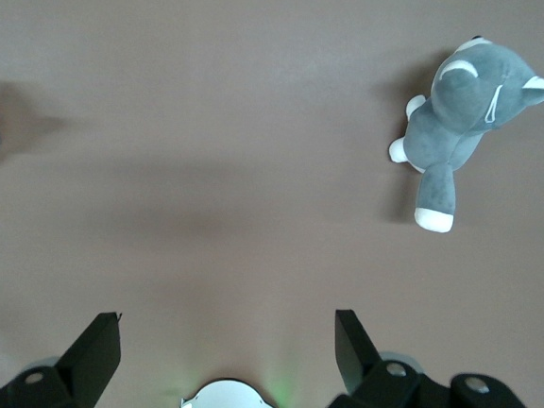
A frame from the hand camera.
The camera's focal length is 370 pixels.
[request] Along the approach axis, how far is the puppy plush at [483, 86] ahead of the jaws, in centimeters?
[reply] approx. 29.7 centimeters
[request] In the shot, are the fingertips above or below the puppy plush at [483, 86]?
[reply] below
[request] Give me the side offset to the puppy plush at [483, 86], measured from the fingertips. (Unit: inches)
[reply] right 11.7 inches
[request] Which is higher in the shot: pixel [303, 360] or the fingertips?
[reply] the fingertips
